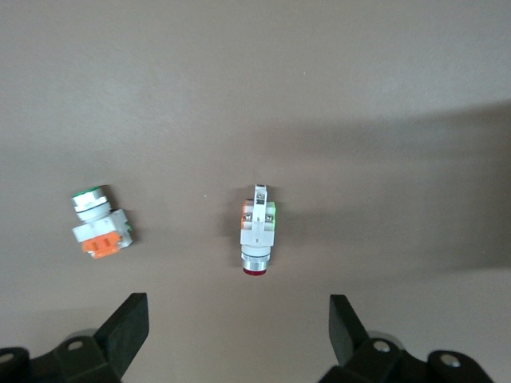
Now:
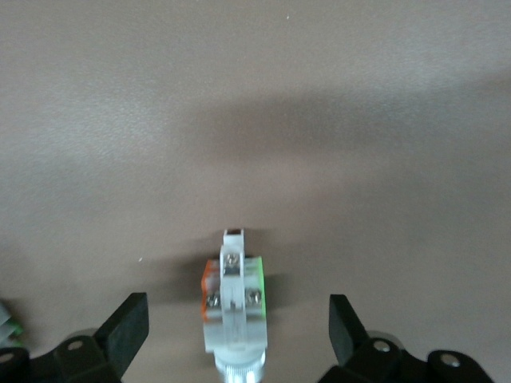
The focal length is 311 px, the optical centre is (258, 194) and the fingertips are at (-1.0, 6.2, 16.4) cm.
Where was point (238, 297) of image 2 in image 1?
[261, 216]
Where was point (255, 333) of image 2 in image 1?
[267, 237]
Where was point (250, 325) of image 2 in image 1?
[265, 232]
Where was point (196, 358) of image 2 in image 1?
[228, 259]
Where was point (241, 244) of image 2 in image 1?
[265, 191]
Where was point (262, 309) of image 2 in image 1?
[273, 224]
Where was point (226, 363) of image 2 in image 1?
[248, 255]
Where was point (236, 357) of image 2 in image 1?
[255, 251]
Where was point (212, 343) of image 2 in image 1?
[244, 240]
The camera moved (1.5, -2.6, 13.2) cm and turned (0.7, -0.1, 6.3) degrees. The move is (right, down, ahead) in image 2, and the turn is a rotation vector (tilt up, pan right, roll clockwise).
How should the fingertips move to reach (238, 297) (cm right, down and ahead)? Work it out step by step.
Same point in image 1: (261, 216)
Lens distortion: small
With the camera's turn undone = (261, 216) rotated by (-0.7, 0.1, -6.3) degrees = (264, 219)
Parallax in y = 219 - 297 = -78 px
Pixels from centre = 219 - 194 = 25 px
Depth = (focal length × move down - pixels from centre × move ahead) / parallax = (311 × (-2.6) - 25 × 13.2) / (-78) = (-808.6 - 330) / (-78) = -1138.6 / (-78) = 14.6 cm
Right of the camera = (x - centre x) × depth / focal length = (238 - 258) × 14.6 / 311 = -0.9 cm
Down from the camera = (y - centre y) × depth / focal length = (297 - 194) × 14.6 / 311 = 4.8 cm
From the fingertips = (right, down, depth) - fingertips = (-0.9, 4.8, 14.6) - (-1.0, 6.2, 16.4) = (0.1, -1.4, -1.8) cm
Between the fingers? maybe
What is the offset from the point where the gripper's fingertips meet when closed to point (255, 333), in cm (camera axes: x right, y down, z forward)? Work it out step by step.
Same point in image 1: (267, 237)
Lens distortion: small
With the camera's turn undone = (267, 237) rotated by (-0.7, 0.1, -6.3) degrees = (272, 240)
Parallax in y = 240 - 333 = -93 px
Pixels from centre = 240 - 194 = 46 px
Depth = (focal length × move down - pixels from centre × move ahead) / parallax = (311 × (-2.6) - 46 × 13.2) / (-93) = (-808.6 - 607.2) / (-93) = -1415.8 / (-93) = 15.2 cm
Right of the camera = (x - centre x) × depth / focal length = (255 - 258) × 15.2 / 311 = -0.1 cm
Down from the camera = (y - centre y) × depth / focal length = (333 - 194) × 15.2 / 311 = 6.8 cm
From the fingertips = (right, down, depth) - fingertips = (-0.1, 6.8, 15.2) - (-1.0, 6.2, 16.4) = (0.9, 0.6, -1.2) cm
Between the fingers? yes
